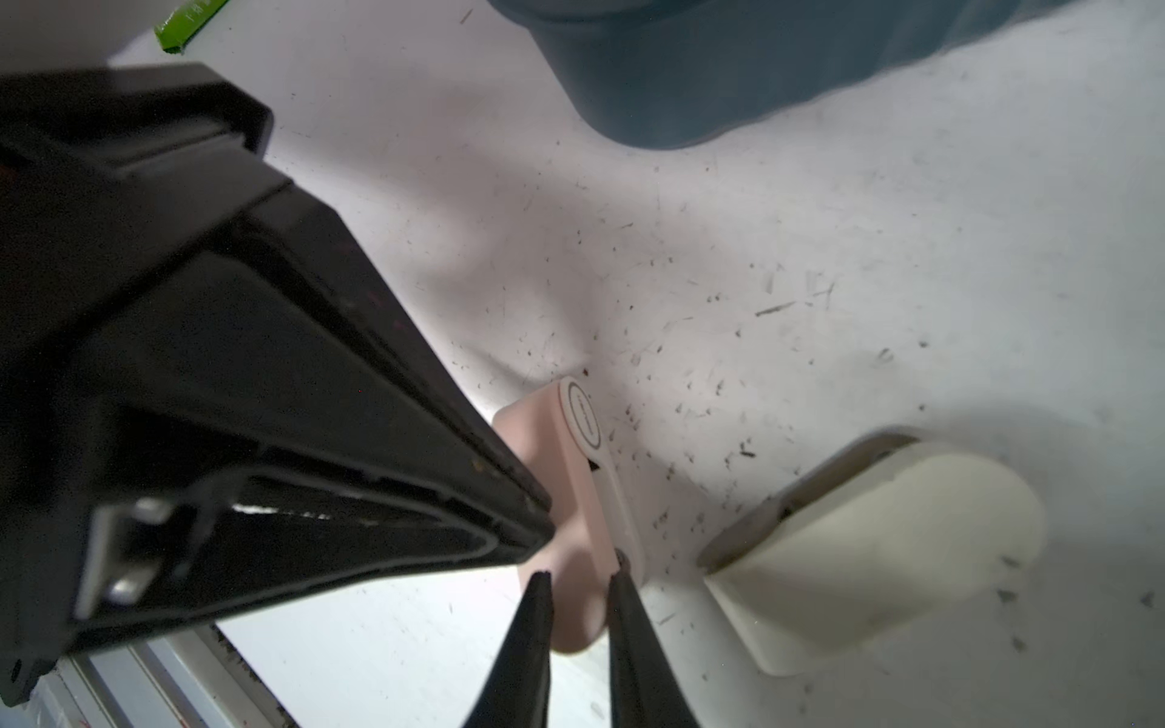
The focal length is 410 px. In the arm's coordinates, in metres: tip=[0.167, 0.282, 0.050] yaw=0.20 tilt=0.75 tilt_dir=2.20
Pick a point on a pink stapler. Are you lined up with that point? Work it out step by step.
Pink stapler: at (577, 492)
Where the gripper would land if lowered straight down: (576, 591)
Gap right in the picture ≈ -0.002 m
Gap up in the picture ≈ 0.020 m
Picture right, in the arm's axes = (cos(yaw), sin(yaw)) = (cos(0.20), sin(0.20)) = (0.980, 0.199)
Picture up, in the arm's axes = (-sin(yaw), cos(yaw)) = (-0.199, 0.980)
Move = gap right × picture right + gap up × picture up = -0.002 × (0.980, 0.199) + 0.020 × (-0.199, 0.980) = (-0.006, 0.019) m
New position = tip + move = (0.167, 0.282) + (-0.006, 0.019) = (0.161, 0.301) m
Length of the move = √((-0.006)² + 0.019²) = 0.01992 m
Lined up (within 0.02 m)? 0.01992 < 0.02, so yes
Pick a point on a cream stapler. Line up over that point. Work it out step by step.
Cream stapler: at (883, 542)
Where the gripper would land if lowered straight down: (576, 591)
Gap right in the picture ≈ 0.063 m
Gap up in the picture ≈ 0.013 m
Picture right, in the arm's axes = (cos(yaw), sin(yaw)) = (cos(0.20), sin(0.20)) = (0.980, 0.199)
Picture up, in the arm's axes = (-sin(yaw), cos(yaw)) = (-0.199, 0.980)
Move = gap right × picture right + gap up × picture up = 0.063 × (0.980, 0.199) + 0.013 × (-0.199, 0.980) = (0.059, 0.025) m
New position = tip + move = (0.167, 0.282) + (0.059, 0.025) = (0.226, 0.307) m
Length of the move = √(0.059² + 0.025²) = 0.064 m
Lined up already (within 0.02 m)? 0.064 ≥ 0.02, so no
